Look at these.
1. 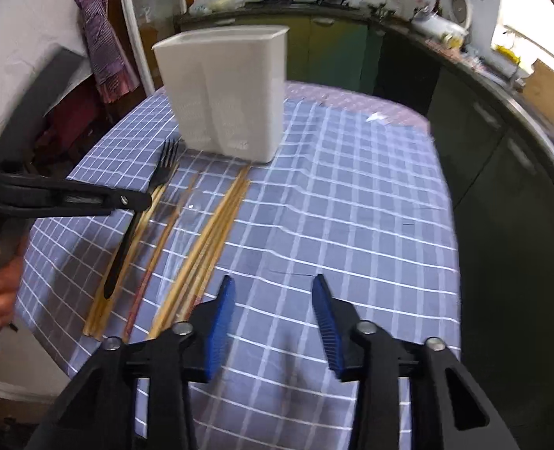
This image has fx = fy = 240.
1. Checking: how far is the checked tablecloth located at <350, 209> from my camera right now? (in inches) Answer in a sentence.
I'd estimate 10 inches.
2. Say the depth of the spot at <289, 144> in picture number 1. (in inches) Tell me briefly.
Looks like 12 inches.
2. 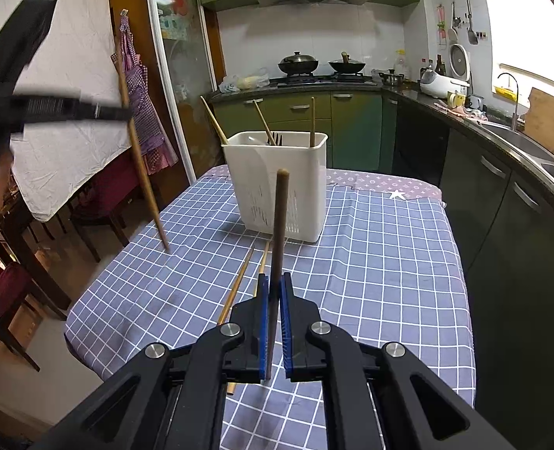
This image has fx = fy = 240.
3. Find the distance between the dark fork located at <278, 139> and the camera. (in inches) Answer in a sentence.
It's 14 inches away.
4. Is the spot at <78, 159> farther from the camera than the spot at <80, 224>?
no
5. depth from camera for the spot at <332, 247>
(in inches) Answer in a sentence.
I'd say 14 inches.
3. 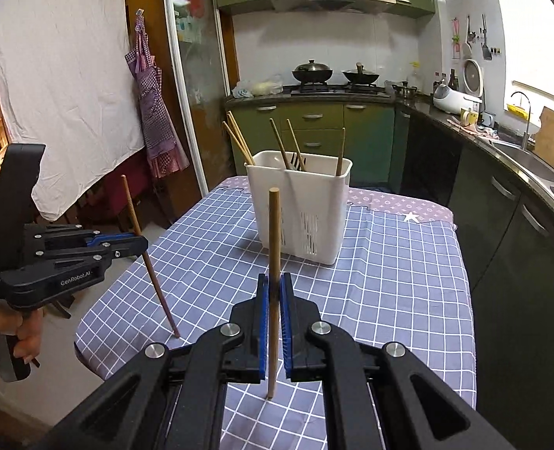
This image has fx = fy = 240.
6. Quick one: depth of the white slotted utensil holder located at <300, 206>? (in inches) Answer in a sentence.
It's roughly 13 inches from the lens.
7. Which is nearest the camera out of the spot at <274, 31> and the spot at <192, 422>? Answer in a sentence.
The nearer one is the spot at <192, 422>.
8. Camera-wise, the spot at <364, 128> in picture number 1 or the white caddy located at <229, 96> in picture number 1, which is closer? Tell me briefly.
The white caddy located at <229, 96> in picture number 1.
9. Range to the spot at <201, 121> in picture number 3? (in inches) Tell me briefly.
Looks like 53 inches.
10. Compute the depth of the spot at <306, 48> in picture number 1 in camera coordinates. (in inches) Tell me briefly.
Roughly 52 inches.
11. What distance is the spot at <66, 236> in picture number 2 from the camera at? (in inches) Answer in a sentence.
Its depth is about 73 inches.
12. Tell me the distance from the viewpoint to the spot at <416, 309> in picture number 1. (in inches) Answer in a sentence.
The depth is 7 inches.
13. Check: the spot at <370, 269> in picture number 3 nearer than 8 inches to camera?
no
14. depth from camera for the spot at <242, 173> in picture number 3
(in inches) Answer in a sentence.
The camera is 79 inches from the spot at <242, 173> in picture number 3.
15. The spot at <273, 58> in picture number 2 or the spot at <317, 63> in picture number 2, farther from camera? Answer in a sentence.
My answer is the spot at <273, 58> in picture number 2.
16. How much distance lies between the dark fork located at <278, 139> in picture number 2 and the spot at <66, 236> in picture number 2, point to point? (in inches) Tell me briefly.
Close to 108 inches.
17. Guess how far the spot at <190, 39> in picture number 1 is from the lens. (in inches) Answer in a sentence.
I'd estimate 9 inches.
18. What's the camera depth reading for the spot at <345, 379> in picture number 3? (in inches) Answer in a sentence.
It's 2 inches away.
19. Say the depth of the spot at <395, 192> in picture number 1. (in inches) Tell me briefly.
Somewhere near 11 inches.
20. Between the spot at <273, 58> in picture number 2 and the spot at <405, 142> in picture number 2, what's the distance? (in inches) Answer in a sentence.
I get 56 inches.
